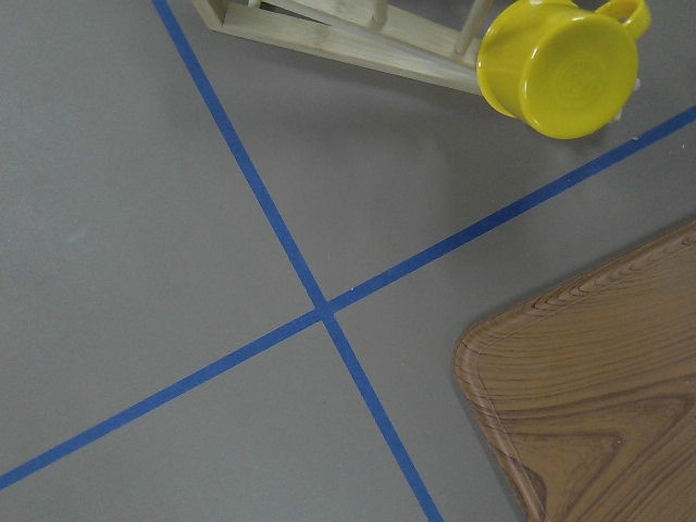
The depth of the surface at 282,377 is 386 millimetres.
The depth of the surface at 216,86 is 384 millimetres.
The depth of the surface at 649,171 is 373 millimetres.
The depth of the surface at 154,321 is 388 millimetres.
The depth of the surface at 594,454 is 362 millimetres.
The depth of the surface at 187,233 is 386 millimetres.
